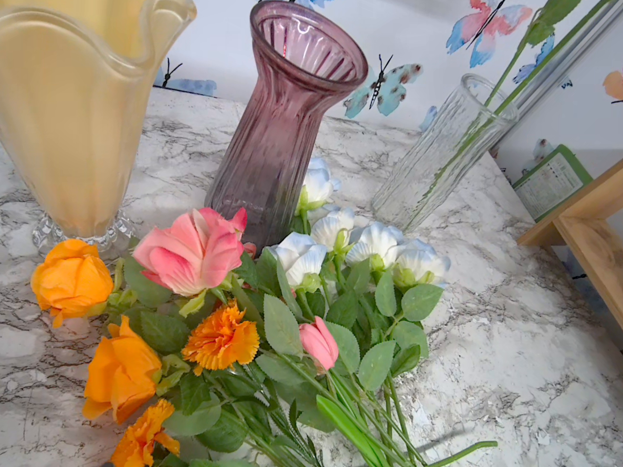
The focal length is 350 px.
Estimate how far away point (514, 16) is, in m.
0.60
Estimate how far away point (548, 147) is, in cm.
73.3
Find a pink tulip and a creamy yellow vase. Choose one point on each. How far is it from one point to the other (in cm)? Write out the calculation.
Pink tulip: pixel (189, 256), depth: about 25.3 cm
Creamy yellow vase: pixel (56, 39), depth: about 16.3 cm
Offset in the image plane: about 9.5 cm
Depth offset = 25.3 - 16.3 = 9.0 cm
Distance = sqrt(offset in the image plane^2 + depth offset^2) = sqrt(9.5^2 + 9.0^2) = 13.1 cm
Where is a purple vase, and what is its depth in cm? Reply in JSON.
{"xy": [312, 46], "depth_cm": 30.5}
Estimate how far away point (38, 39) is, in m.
0.16
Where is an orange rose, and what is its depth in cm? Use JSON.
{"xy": [70, 282], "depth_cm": 28.4}
